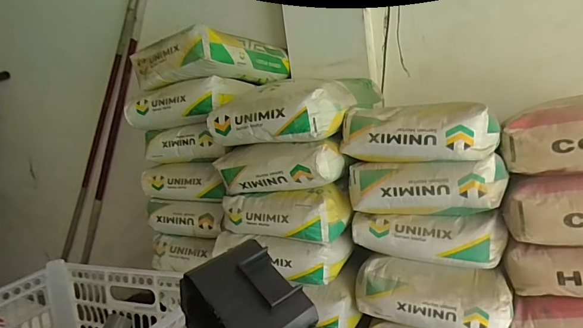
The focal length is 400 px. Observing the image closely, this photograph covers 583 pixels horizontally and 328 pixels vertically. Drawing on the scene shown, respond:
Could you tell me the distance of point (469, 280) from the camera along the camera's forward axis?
3.032 ft

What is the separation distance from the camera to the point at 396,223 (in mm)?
992

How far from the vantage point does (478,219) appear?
3.025ft

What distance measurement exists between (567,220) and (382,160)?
1.282 ft

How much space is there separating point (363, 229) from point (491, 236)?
0.29 meters

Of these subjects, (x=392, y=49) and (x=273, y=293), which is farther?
(x=392, y=49)

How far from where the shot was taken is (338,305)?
1.01 metres

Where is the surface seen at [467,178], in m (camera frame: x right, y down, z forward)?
(0.387, 0.032, 0.881)

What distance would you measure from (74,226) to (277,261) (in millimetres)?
2028

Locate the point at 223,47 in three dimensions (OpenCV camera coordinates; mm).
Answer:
(-205, -353, 1219)

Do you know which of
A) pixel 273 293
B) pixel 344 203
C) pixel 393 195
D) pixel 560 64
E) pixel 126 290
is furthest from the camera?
pixel 560 64

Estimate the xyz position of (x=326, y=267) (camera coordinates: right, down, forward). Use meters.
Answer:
(0.089, 0.264, 1.027)

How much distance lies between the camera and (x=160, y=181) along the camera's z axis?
1335 mm

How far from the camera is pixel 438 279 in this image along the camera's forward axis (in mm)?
946

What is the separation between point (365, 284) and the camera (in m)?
0.99

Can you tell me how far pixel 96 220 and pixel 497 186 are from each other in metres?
2.25

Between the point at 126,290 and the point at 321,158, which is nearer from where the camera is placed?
the point at 126,290

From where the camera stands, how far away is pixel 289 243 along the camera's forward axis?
1.05 m

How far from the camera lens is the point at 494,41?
1.36 meters

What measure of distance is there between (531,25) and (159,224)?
1397mm

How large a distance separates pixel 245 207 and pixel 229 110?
0.27 meters

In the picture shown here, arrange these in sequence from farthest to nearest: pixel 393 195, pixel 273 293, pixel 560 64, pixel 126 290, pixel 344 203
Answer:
1. pixel 560 64
2. pixel 344 203
3. pixel 393 195
4. pixel 126 290
5. pixel 273 293

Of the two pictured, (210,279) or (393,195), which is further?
(393,195)
